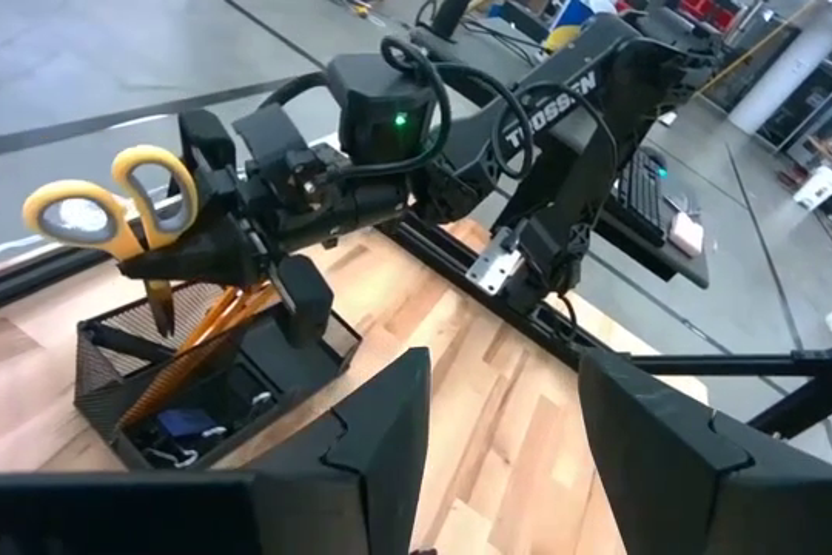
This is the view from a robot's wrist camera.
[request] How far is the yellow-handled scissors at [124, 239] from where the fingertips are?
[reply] 28.0 cm
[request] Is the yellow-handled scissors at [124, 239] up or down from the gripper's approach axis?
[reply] down
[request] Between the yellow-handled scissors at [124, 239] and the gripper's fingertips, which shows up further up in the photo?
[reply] the yellow-handled scissors at [124, 239]
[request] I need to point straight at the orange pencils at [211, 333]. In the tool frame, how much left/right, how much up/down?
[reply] left 20.1 cm, down 11.0 cm
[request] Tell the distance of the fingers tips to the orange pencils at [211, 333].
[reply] 33.4 cm
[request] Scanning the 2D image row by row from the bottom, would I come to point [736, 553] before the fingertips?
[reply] yes
